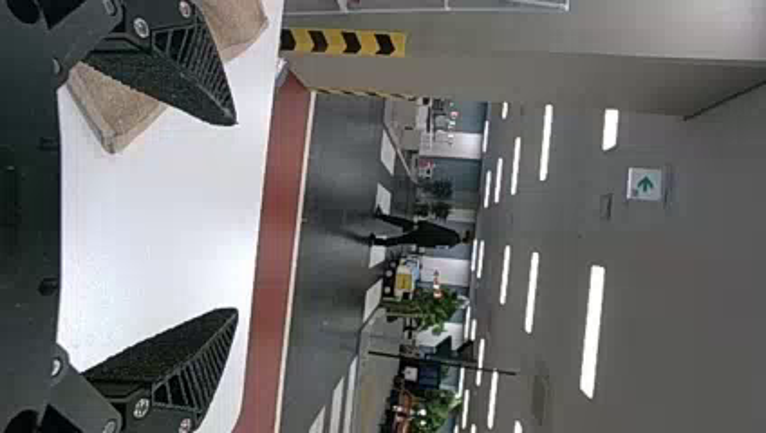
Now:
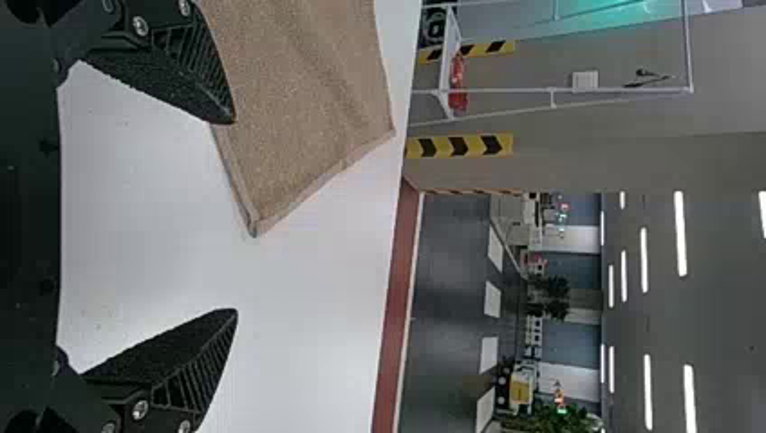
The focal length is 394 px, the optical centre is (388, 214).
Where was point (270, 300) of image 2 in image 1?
[122, 197]
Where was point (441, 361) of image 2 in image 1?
[333, 258]
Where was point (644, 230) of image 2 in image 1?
[518, 139]
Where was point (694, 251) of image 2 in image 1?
[554, 159]
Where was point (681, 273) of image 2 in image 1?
[542, 178]
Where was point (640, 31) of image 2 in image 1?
out of view
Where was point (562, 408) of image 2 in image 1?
[438, 293]
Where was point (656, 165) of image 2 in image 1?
[531, 78]
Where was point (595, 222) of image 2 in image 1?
[479, 130]
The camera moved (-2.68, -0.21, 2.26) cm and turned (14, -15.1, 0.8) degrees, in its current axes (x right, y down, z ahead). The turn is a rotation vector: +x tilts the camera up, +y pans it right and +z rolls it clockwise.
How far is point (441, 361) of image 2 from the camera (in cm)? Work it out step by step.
Same point in image 1: (333, 258)
Lens distortion: small
With the camera's turn undone = (333, 258) rotated by (-14, 15.1, -0.8) degrees = (439, 361)
Parallax in x = 439 - 441 = -2 px, too small to triangulate
Depth ~ 400.8 cm
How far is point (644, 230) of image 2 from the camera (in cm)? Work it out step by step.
Same point in image 1: (518, 139)
Lens distortion: small
With the camera's turn undone = (518, 139) rotated by (-14, 15.1, -0.8) degrees = (643, 230)
Parallax in x = 643 - 644 = -1 px, too small to triangulate
Depth ~ 771.2 cm
